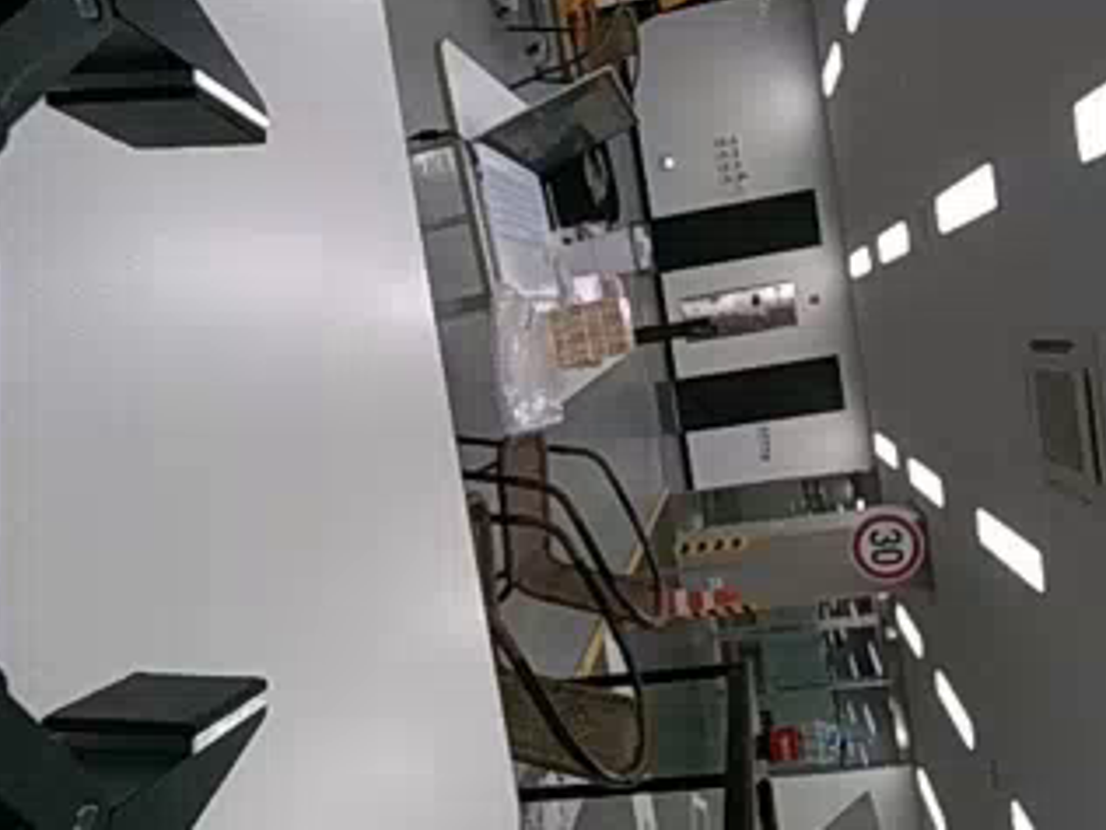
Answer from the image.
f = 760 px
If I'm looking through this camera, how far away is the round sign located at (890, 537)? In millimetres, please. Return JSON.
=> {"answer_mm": 4773}
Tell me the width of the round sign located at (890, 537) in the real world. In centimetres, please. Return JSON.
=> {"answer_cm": 43.6}
